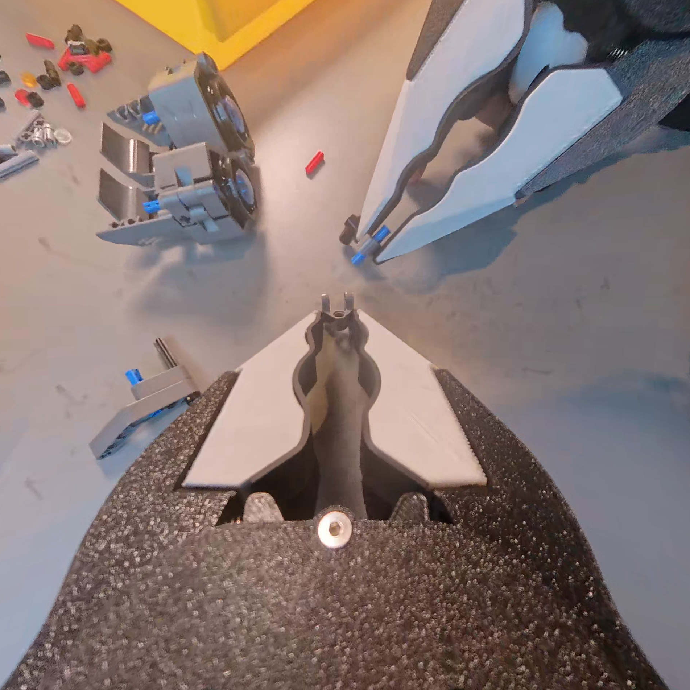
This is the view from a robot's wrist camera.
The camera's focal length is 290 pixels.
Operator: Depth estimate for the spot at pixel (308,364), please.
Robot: Roughly 10.2 centimeters.
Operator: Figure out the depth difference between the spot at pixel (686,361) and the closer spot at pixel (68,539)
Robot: That's about 3.5 centimeters.
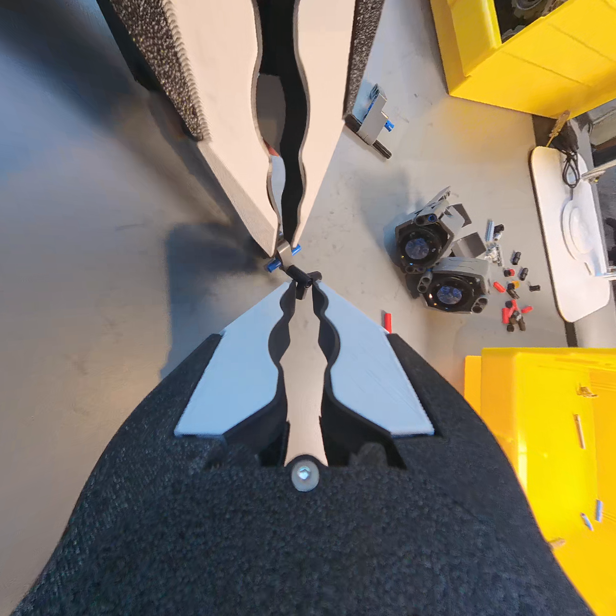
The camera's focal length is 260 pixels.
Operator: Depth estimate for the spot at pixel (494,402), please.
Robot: Roughly 19.3 centimeters.
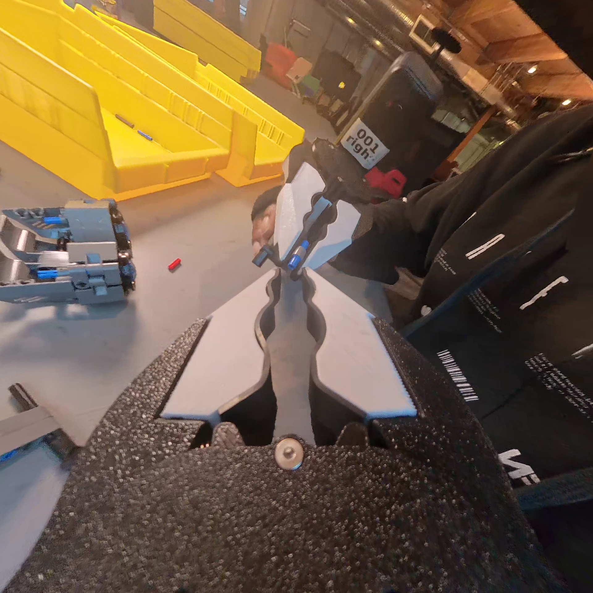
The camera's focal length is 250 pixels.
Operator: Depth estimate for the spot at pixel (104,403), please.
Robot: Roughly 14.4 centimeters.
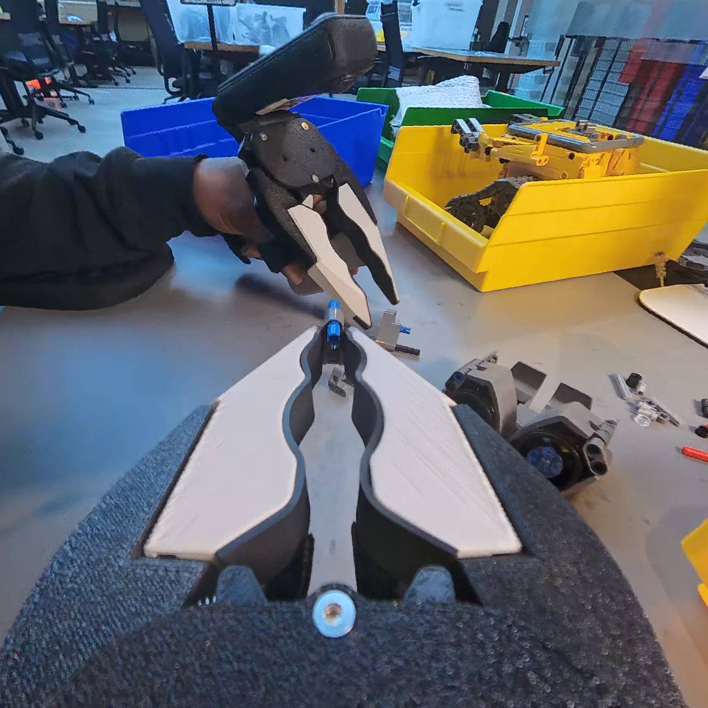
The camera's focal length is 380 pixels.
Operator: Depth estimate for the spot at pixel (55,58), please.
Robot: Roughly 341.8 centimeters.
